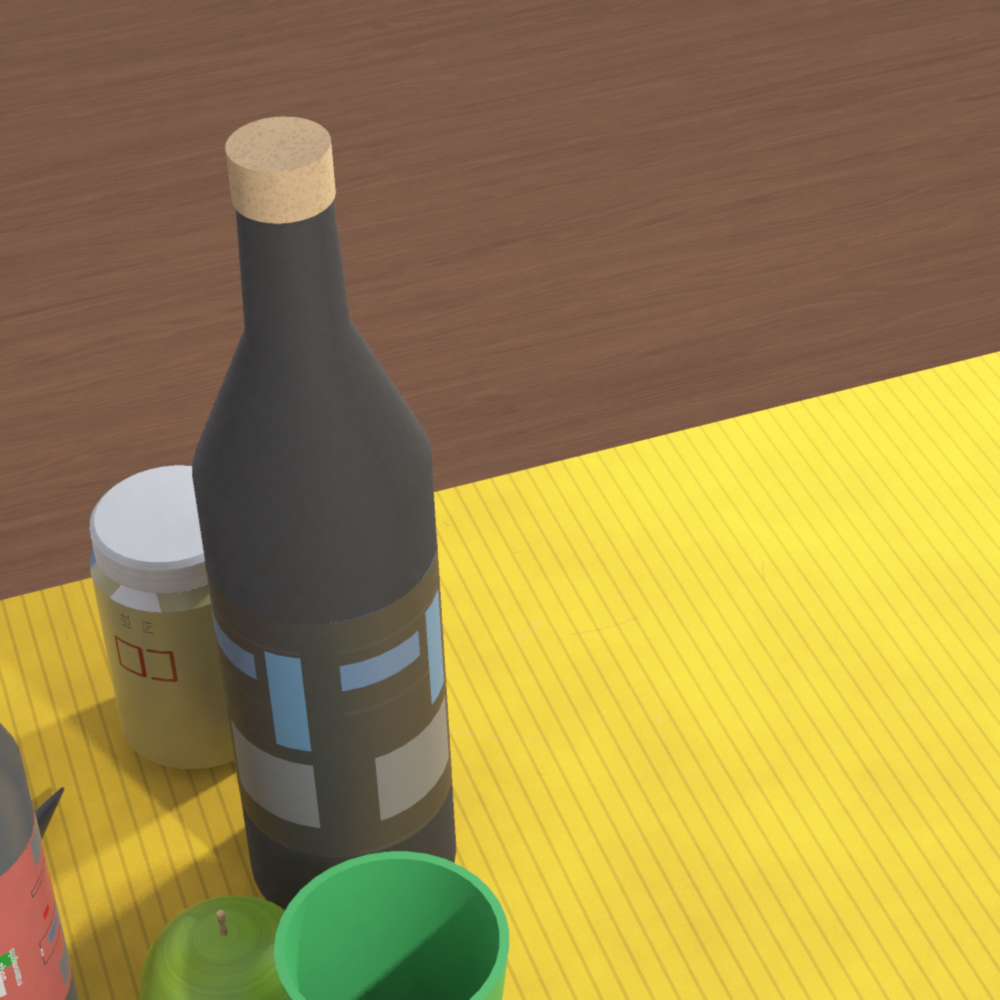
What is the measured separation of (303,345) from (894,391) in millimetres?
440

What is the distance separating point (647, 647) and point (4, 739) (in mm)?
314

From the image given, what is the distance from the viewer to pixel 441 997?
742 mm

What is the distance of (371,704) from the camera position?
2.440ft

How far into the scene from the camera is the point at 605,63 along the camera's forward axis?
258.2cm

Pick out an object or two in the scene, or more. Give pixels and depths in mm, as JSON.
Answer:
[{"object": "bottle", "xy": [319, 547], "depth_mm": 696}]

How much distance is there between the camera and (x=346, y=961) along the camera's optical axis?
0.729 metres

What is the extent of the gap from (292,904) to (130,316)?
158.7 cm

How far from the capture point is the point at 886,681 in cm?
90.1

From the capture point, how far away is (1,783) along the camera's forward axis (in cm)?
67.6

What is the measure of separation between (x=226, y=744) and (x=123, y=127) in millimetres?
1745

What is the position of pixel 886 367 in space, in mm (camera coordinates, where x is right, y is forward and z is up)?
(361, 2130, 124)

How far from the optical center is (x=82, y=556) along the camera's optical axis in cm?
195.8

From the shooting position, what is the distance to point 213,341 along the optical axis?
2194mm

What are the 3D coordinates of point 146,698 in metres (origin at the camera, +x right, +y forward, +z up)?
(-0.131, 0.847, -0.074)

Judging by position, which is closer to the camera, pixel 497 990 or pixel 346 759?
pixel 497 990

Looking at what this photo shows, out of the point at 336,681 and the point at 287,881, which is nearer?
the point at 336,681
